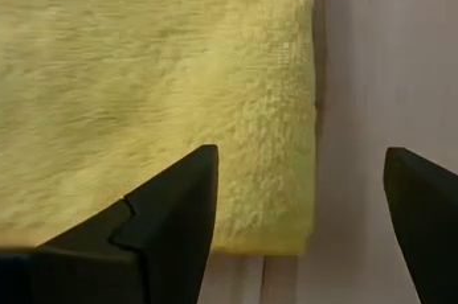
Question: How far am I from the yellow microfiber towel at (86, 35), measured at the fingertips?
Answer: 97 mm

